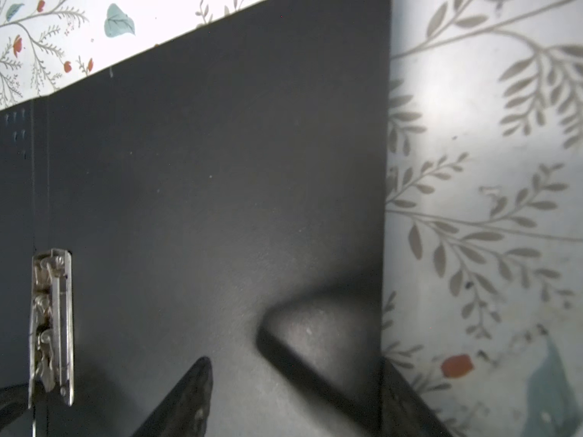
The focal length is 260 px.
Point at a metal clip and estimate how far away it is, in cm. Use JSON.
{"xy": [50, 317], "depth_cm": 17.6}
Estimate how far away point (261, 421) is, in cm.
11.3
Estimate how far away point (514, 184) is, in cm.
7.8
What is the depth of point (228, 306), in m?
0.118
